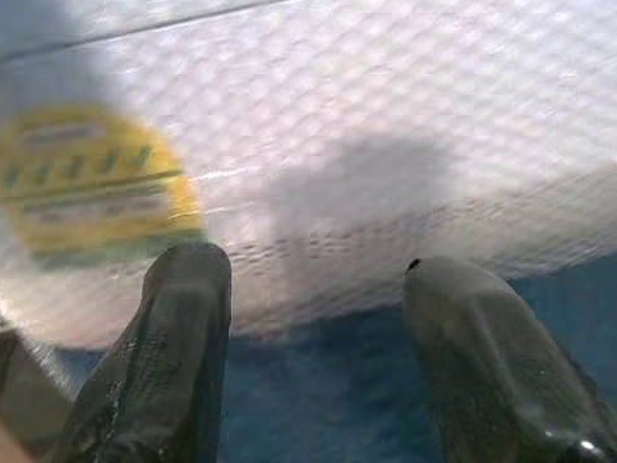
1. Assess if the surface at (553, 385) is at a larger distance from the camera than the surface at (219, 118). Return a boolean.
False
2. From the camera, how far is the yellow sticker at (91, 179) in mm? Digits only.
200
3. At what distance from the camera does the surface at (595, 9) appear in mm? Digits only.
194
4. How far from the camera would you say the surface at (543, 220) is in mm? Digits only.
261
